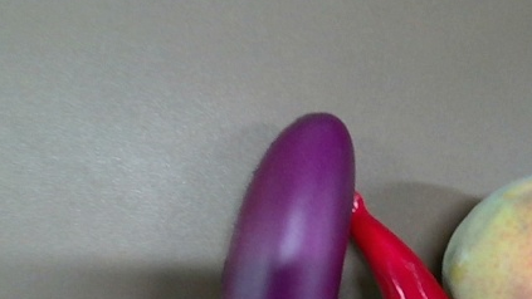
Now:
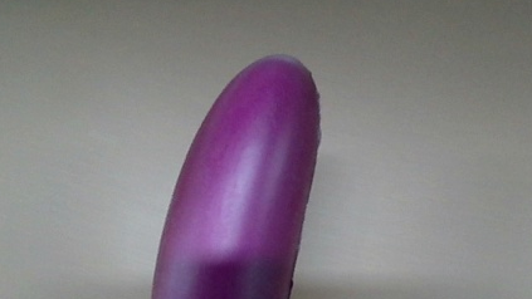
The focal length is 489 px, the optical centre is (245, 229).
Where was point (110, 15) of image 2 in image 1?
out of view
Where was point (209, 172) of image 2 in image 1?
moved
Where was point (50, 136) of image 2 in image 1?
out of view
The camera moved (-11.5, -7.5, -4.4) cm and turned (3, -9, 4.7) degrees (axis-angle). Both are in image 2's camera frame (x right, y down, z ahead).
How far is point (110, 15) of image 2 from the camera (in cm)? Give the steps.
In image 1: out of view, so can't triangulate
Depth by eye ≈ 25.2 cm
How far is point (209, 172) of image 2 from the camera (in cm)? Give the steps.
In image 1: it moved, so can't triangulate
Depth by eye ≈ 12.1 cm
